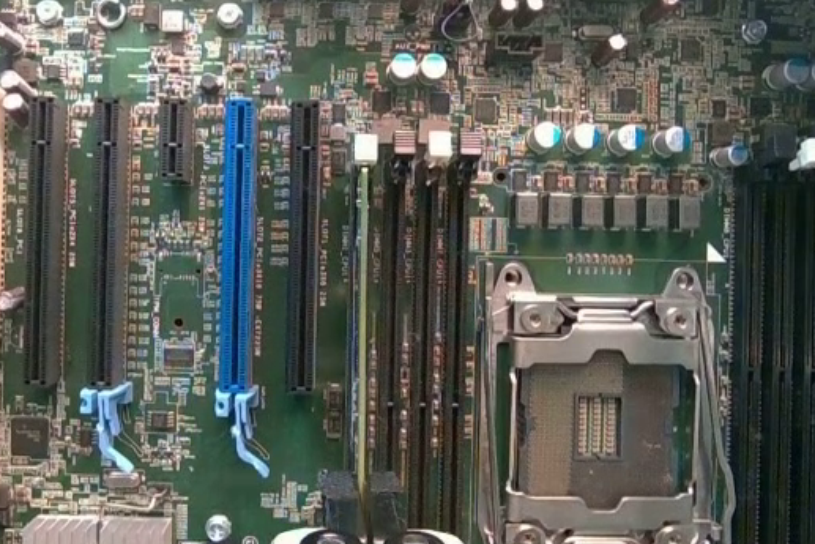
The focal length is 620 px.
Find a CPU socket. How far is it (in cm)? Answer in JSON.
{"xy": [610, 380], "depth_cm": 19.8}
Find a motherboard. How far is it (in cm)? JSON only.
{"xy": [257, 238], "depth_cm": 20.0}
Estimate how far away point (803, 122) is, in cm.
20.2
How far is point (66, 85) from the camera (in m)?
0.20
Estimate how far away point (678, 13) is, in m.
0.20
